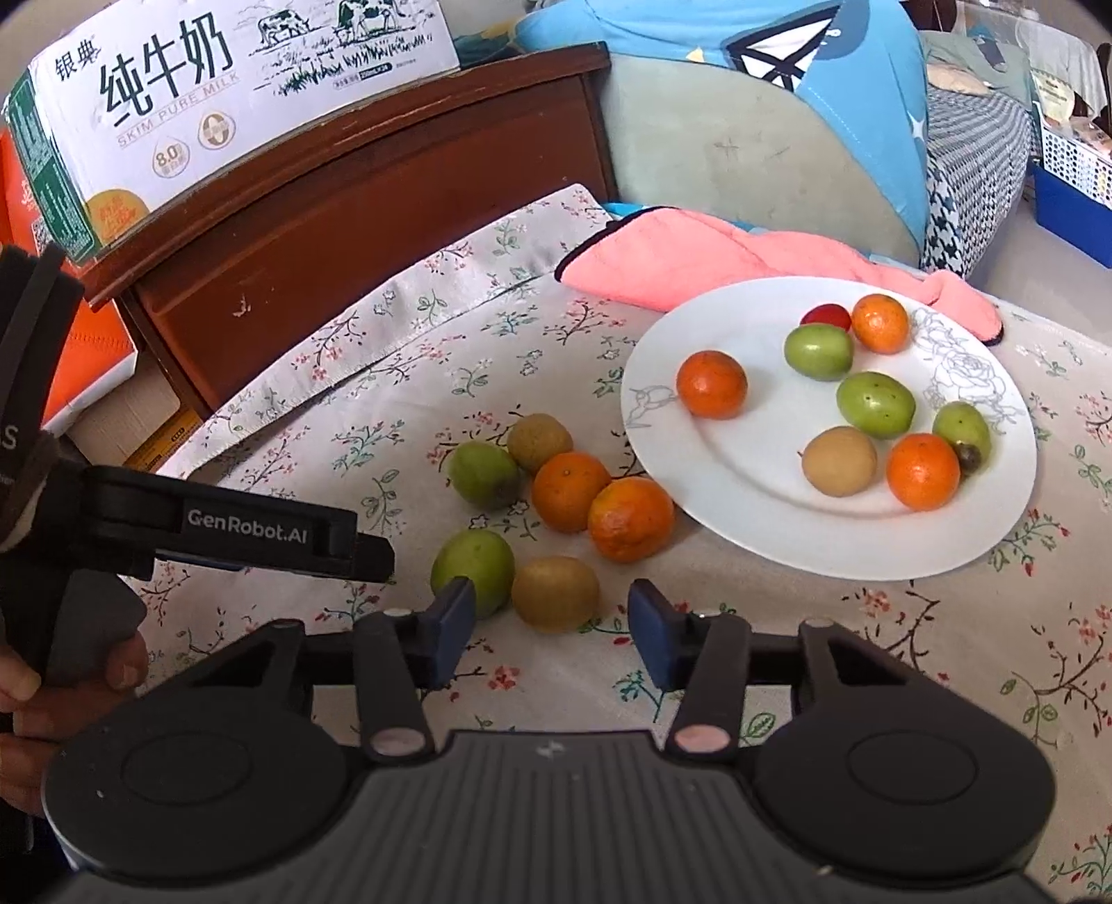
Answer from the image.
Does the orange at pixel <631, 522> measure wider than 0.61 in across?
Yes
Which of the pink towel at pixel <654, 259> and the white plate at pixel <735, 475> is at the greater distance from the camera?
pink towel
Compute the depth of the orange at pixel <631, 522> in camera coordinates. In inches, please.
6.9
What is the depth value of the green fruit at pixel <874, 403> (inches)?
7.1
